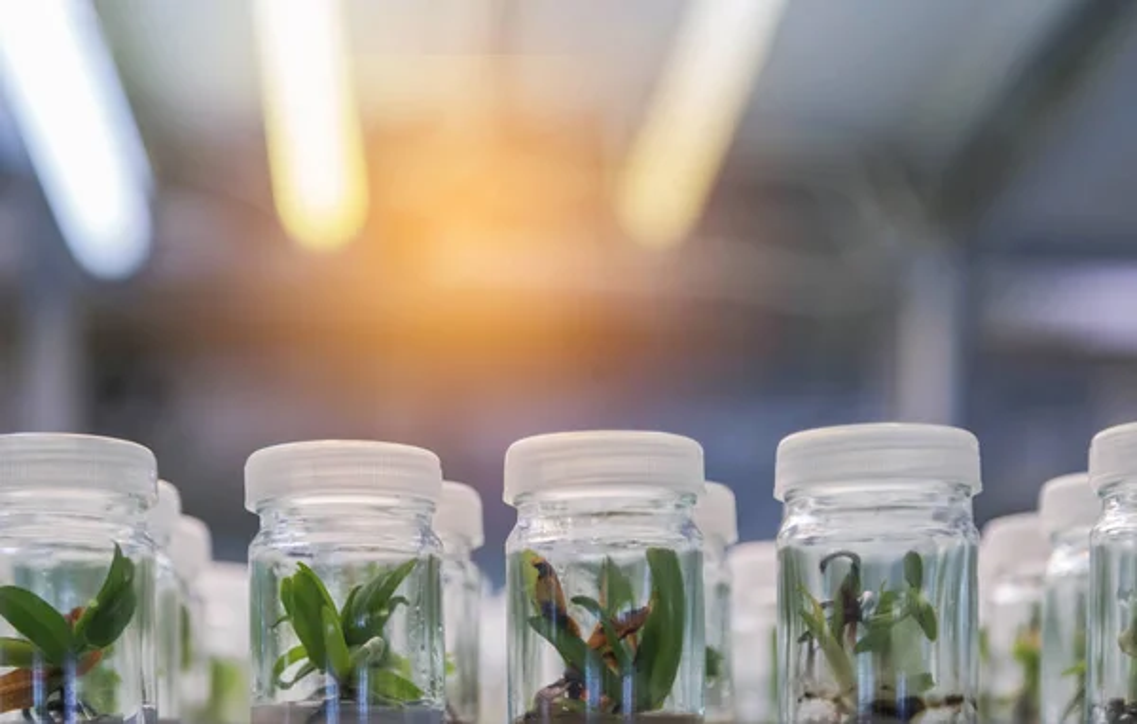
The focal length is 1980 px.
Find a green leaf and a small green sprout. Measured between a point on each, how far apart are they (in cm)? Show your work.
Green leaf: at (662, 632), depth ~ 60.0 cm
Small green sprout: at (611, 637), depth ~ 59.6 cm
Offset across the image ~ 1.6 cm
Depth offset = 60.0 - 59.6 = 0.4 cm
Total distance = sqrt(offset across the image**2 + depth offset**2) = sqrt(1.6**2 + 0.4**2) = 1.6 cm
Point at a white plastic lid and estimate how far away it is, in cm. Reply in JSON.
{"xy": [876, 457], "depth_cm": 58.9}
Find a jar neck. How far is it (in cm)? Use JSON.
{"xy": [884, 499], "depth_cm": 60.5}
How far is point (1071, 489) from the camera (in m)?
0.671
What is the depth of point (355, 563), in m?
0.613
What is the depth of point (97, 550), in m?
0.601
